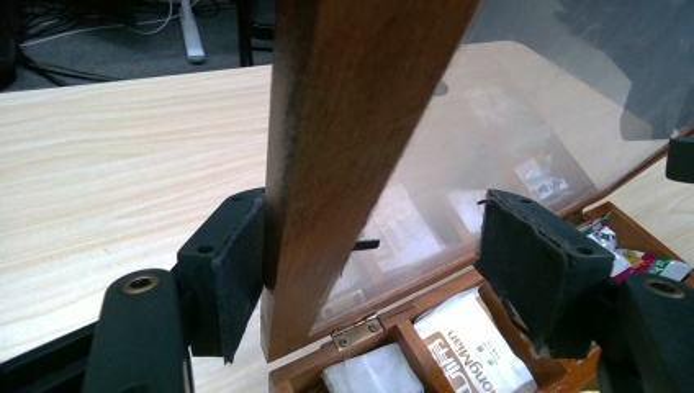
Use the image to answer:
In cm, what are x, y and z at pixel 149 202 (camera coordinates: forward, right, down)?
(25.8, -14.4, 0.4)

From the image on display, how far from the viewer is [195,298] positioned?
66 millimetres

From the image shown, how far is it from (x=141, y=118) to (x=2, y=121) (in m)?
0.101

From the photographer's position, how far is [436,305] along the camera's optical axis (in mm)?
185

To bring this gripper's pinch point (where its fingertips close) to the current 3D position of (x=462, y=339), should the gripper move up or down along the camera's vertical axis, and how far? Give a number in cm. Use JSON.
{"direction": "down", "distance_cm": 6.9}

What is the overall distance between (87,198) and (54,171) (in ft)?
0.134

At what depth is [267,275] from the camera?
90 mm

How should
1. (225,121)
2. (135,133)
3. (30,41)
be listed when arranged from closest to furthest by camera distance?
(135,133) < (225,121) < (30,41)

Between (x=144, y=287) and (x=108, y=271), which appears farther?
(x=108, y=271)

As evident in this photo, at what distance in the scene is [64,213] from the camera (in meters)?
0.241

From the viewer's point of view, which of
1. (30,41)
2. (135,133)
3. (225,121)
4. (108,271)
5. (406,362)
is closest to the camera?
(406,362)

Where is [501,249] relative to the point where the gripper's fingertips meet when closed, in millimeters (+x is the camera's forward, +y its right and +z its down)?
(-32, 26, 5)

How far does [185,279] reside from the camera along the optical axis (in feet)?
0.219

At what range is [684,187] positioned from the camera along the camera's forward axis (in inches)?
14.91

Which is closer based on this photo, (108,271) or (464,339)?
(464,339)

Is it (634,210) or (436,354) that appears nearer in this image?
(436,354)

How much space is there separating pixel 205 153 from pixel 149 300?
26.2 cm

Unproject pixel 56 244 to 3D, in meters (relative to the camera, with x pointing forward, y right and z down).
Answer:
(0.225, -0.186, 0.031)

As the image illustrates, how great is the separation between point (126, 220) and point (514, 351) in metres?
0.257

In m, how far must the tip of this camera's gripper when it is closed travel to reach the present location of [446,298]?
0.097

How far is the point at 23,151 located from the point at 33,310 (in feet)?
0.470

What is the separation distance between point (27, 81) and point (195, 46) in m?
0.620

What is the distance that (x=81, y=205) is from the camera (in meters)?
0.247

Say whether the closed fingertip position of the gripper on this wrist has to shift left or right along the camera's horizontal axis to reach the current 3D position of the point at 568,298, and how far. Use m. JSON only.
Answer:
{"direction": "right", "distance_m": 0.032}

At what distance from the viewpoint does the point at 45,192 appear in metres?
0.250

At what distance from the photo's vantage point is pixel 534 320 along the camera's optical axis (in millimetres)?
72

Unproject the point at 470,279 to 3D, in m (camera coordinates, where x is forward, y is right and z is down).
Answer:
(0.196, 0.068, 0.046)
